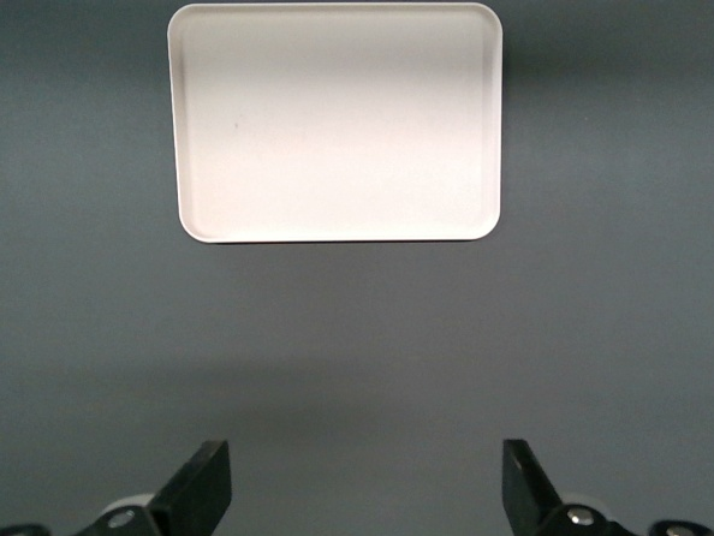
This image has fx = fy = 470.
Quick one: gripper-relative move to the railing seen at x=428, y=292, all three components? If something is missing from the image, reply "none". none
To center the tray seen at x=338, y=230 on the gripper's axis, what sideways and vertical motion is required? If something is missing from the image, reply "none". left: 5.3 cm / up: 7.2 cm
